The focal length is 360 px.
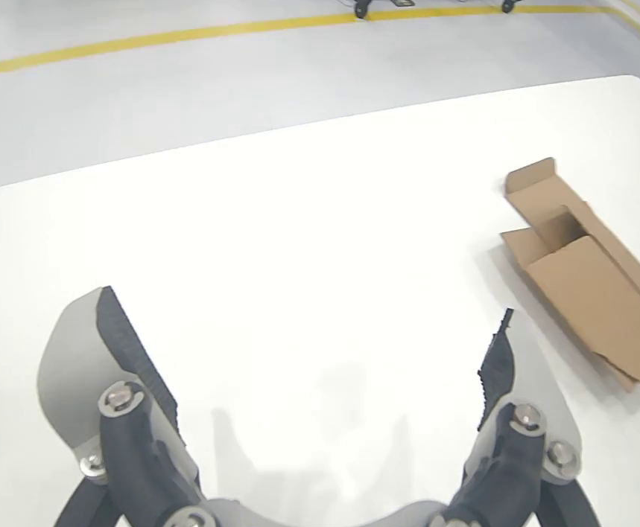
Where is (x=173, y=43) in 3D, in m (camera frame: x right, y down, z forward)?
(-0.640, -0.960, 1.612)

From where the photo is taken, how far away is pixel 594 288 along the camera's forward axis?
0.276 m

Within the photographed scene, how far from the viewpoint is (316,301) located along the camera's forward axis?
27.8 centimetres

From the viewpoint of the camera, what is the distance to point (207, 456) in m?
0.211

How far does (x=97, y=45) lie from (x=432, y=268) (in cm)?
189.8

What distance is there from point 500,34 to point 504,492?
2.460m

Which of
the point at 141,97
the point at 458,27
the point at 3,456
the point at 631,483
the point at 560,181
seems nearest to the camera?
the point at 3,456

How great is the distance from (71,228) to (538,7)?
296.7 cm

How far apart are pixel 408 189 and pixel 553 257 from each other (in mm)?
142

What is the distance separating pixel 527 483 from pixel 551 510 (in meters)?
0.019

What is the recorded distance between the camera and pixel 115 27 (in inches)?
65.16

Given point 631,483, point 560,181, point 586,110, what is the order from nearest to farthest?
point 631,483
point 560,181
point 586,110

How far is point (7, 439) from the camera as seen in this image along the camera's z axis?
201mm

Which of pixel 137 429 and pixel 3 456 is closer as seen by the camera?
pixel 137 429

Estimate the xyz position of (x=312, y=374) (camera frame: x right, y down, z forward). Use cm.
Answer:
(-0.5, 7.8, 24.7)

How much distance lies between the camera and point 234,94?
145.0cm

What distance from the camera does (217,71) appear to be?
1.522 meters

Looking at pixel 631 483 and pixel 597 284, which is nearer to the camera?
pixel 631 483

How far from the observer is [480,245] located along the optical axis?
328 mm

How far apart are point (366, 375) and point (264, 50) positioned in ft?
5.693

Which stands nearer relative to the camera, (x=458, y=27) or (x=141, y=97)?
(x=141, y=97)

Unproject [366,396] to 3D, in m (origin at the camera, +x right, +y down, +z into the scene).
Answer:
(0.033, 0.093, 0.243)

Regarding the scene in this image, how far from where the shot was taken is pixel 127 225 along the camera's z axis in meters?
0.295
